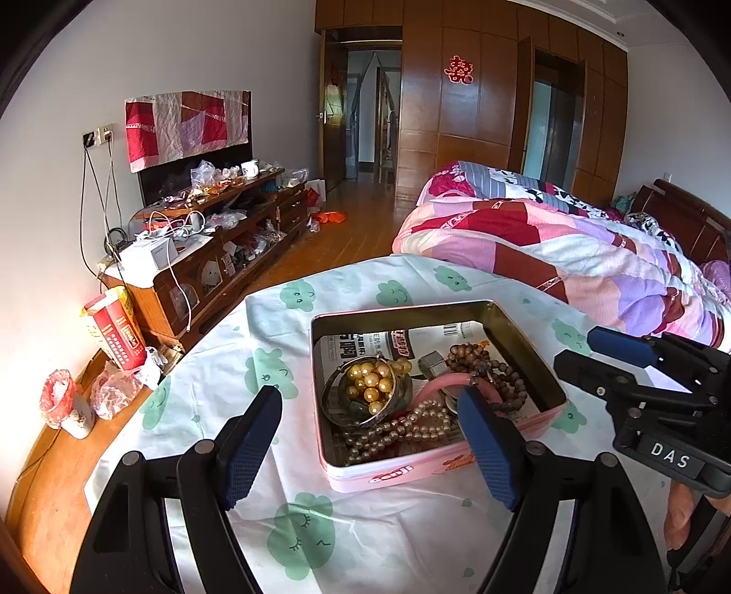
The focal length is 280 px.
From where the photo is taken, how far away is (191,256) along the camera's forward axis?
0.91 meters

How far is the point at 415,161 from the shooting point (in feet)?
8.60

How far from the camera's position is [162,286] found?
818mm

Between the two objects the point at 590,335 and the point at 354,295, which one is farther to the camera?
the point at 354,295

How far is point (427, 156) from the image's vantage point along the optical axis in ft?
8.37

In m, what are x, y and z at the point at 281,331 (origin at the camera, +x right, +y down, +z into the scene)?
(-0.092, 0.018, 0.288)

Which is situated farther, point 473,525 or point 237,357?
point 237,357

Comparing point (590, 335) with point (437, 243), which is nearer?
point (590, 335)

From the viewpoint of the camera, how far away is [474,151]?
2372 mm

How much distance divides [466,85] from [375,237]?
192.3cm

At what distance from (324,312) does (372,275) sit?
99 millimetres

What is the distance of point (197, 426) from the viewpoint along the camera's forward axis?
0.19 m

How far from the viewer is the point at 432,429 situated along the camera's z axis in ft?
0.64

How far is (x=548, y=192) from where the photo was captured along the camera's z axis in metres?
1.35

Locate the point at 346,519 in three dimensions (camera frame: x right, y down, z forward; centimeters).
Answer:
(-1.5, 13.8, 15.2)

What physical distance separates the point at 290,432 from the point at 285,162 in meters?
2.46

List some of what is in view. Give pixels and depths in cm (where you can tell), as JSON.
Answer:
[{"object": "pale pearl strand", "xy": [402, 427]}, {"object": "pink bangle", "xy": [439, 386]}, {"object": "silver bangle", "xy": [334, 402]}, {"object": "cloud-print tablecloth", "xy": [293, 512], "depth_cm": 15.3}, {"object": "dark wooden bead string", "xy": [498, 373]}, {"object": "pink tin", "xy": [439, 462], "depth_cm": 16.3}]

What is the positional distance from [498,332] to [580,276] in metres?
0.44
